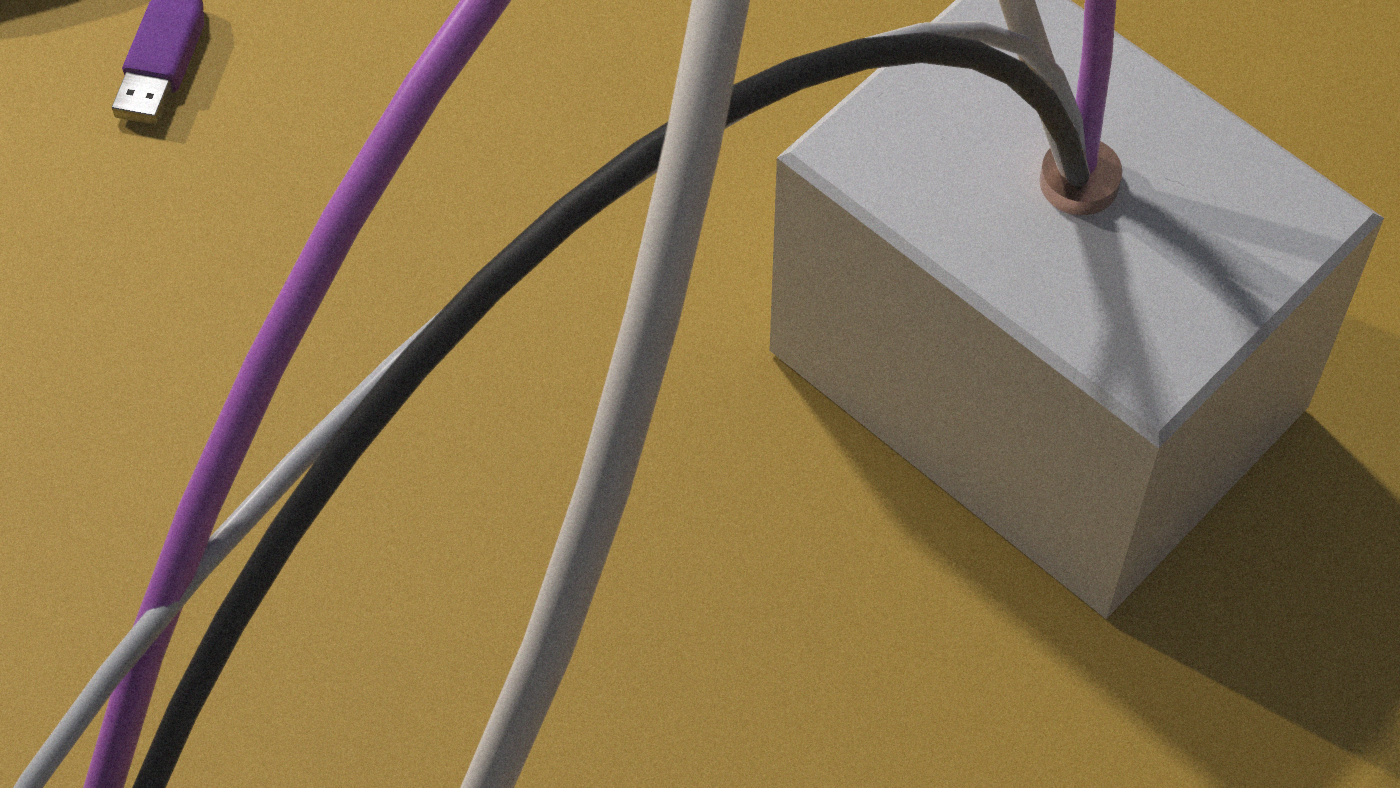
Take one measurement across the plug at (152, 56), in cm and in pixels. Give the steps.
Physical span ≈ 1.6 cm
Edges: (130, 47), (185, 69)
Span in the image = √((185 − 130)² + (69 − 47)²) = 59 px
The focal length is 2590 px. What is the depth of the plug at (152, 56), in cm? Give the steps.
Distance = focal length × physical span ÷ span in the image = 2590 × 1.6 ÷ 59 = 70.2 cm
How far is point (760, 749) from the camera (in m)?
0.58
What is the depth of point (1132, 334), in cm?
53.9
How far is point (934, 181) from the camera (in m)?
0.56
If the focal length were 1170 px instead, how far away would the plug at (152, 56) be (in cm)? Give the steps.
Distance = focal length × physical span ÷ span in the image = 1170 × 1.6 ÷ 59 = 31.7 cm
